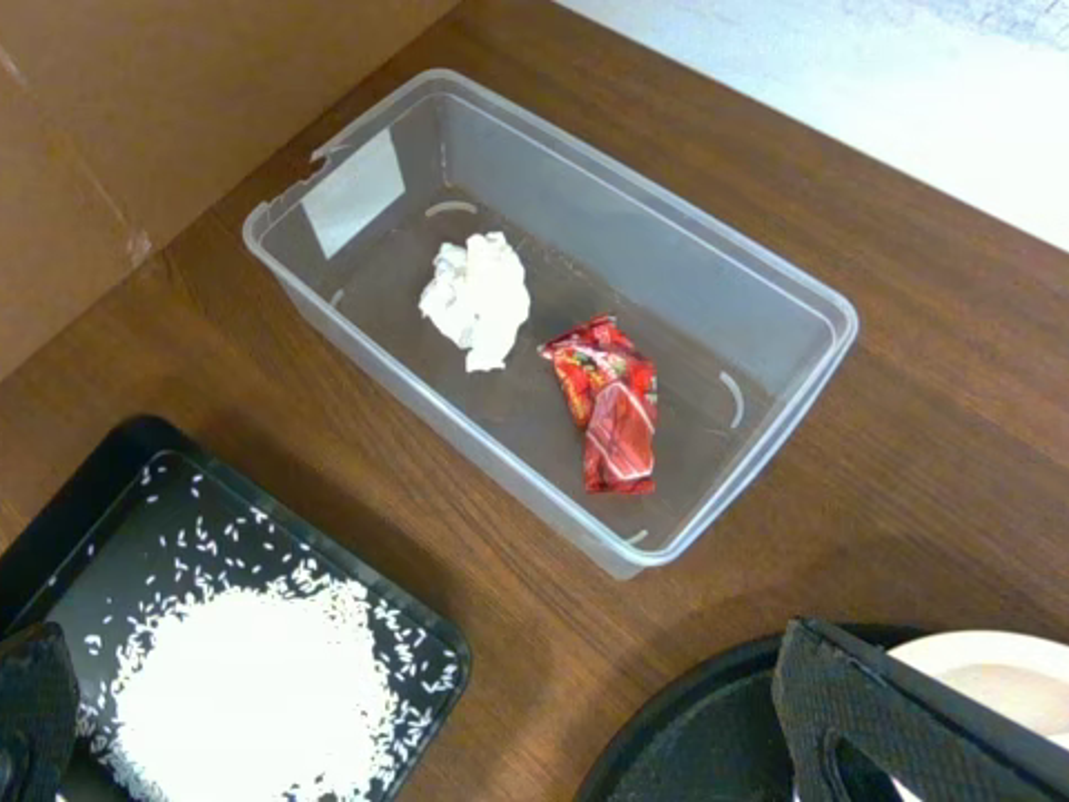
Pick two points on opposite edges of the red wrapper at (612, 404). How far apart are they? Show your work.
Physical size ≈ 11.4 cm
Edges: (585, 324), (642, 492)
Size in pixels = √((642 - 585)² + (492 - 324)²) = 177 px
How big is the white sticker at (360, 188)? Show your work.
Physical size ≈ 8.0 cm
Edges: (314, 230), (397, 156)
Size in pixels = √((397 - 314)² + (230 - 156)²) = 111 px
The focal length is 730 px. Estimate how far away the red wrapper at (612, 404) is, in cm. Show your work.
Distance = focal length · physical size / size in pixels = 730 · 11.4 / 177 = 47.0 cm
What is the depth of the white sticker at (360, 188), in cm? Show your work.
Distance = focal length · physical size / size in pixels = 730 · 8.0 / 111 = 52.6 cm
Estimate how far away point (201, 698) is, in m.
0.417
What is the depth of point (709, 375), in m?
0.476
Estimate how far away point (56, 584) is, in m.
0.456
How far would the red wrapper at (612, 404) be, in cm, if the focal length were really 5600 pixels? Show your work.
Distance = focal length · physical size / size in pixels = 5600 · 11.4 / 177 = 360.7 cm
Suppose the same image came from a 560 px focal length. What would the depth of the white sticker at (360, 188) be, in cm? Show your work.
Distance = focal length · physical size / size in pixels = 560 · 8.0 / 111 = 40.4 cm
